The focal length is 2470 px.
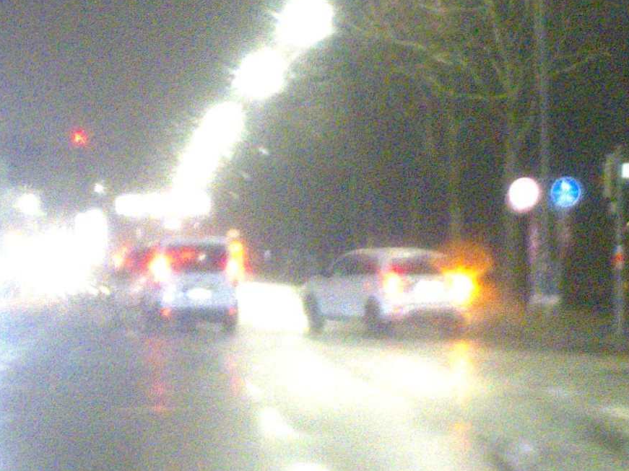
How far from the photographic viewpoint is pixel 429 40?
56956 millimetres

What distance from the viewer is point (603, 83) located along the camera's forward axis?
53.1 meters

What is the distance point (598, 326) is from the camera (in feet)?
162

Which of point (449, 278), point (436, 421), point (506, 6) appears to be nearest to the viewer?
point (436, 421)

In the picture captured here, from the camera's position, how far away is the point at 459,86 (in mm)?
60350

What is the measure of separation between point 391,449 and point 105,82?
76.7 ft

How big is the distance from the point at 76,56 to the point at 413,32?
1669cm

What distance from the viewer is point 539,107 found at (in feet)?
175

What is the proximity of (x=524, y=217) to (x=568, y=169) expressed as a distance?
1362mm

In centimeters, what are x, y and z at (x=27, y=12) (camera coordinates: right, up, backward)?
(-488, 376, -4195)

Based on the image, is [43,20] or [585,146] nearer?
[43,20]

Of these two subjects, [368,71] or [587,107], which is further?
[368,71]

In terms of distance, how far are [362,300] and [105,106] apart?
23.1ft

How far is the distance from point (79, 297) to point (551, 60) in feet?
49.2

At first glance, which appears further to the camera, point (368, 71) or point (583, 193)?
point (368, 71)

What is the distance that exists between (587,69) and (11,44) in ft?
53.1

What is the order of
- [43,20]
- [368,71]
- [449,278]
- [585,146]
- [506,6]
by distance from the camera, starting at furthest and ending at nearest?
[368,71]
[506,6]
[585,146]
[449,278]
[43,20]

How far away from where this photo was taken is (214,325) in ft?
153

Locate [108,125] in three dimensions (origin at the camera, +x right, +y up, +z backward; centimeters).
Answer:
(-351, 185, -4207)

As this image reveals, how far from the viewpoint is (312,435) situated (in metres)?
20.5

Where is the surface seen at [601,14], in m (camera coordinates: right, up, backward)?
(6.45, 4.94, -56.19)

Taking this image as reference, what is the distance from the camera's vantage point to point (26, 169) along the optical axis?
45.3 m

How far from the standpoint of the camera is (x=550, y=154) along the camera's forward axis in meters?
53.2
